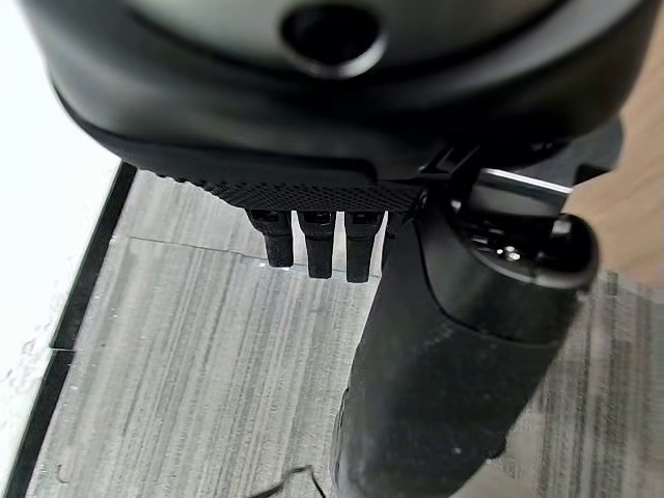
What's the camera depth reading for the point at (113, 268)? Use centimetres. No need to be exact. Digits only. 74
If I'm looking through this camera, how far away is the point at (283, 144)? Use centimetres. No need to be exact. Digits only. 6
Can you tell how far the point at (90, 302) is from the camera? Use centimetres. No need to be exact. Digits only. 72
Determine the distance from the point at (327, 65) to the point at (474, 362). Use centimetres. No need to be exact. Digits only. 7
